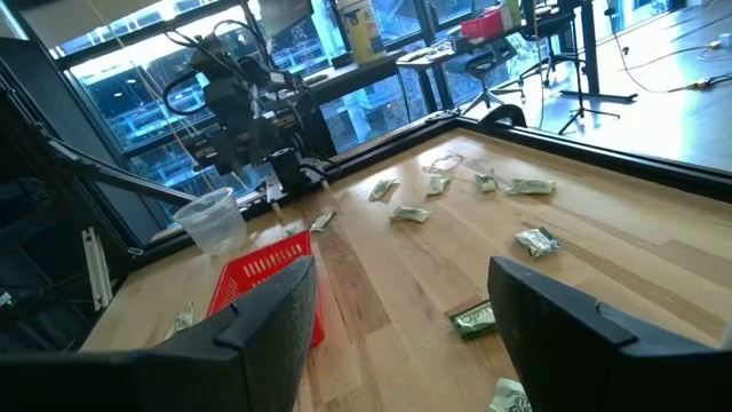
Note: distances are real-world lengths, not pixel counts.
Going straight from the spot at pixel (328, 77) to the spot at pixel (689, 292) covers 1.20 m.
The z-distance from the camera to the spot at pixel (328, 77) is 1.29 m.
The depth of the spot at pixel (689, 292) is 0.27 m.
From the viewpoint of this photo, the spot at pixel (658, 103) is 2.49 m away.
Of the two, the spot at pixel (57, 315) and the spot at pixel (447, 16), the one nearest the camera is the spot at pixel (57, 315).
